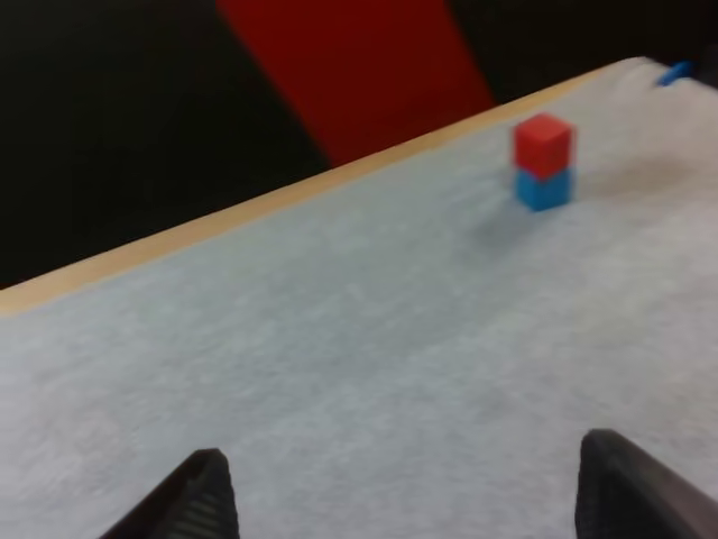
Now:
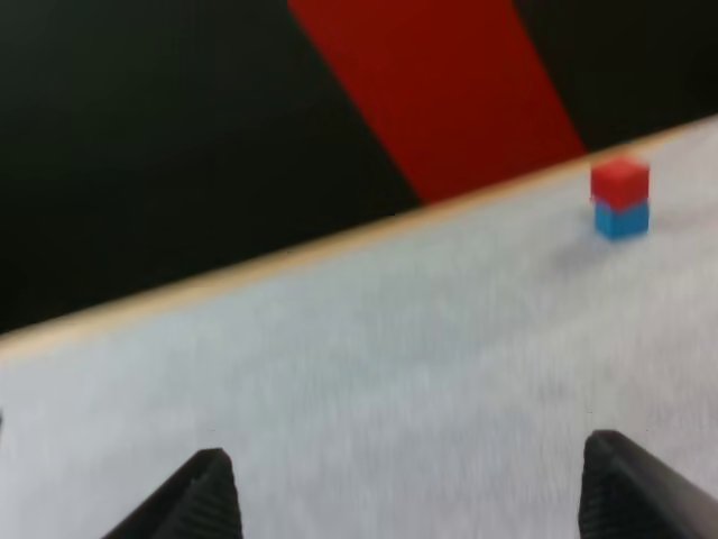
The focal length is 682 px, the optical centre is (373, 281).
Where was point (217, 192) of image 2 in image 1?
[78, 146]
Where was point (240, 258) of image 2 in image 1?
[113, 220]
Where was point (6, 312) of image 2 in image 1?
out of view
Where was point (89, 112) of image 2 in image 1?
out of view
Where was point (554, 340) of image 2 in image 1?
[487, 337]
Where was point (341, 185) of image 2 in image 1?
[226, 133]
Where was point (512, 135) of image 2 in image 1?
[412, 72]
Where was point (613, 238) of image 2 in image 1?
[537, 208]
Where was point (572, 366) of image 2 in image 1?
[510, 369]
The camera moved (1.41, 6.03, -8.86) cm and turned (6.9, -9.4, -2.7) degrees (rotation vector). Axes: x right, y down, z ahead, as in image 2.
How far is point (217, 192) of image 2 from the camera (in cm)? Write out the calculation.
In image 1: (78, 146)
Lens distortion: small
With the camera's turn undone = (78, 146) rotated by (-6.9, 9.4, 2.7) degrees = (211, 225)
Parallax in y = 225 − 192 = 33 px
Pixels from centre = 225 − 281 = -56 px
Depth = (focal length × move down − pixels from centre × move ahead) / parallax = (682 × 6.03 − (-56) × (-8.86)) / 33 = (4112.46 − 496.16) / 33 = 3616.3 / 33 = 109.6 cm
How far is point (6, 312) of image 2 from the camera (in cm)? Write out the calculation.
In image 1: out of view, so can't triangulate
Depth by eye ≈ 108.2 cm
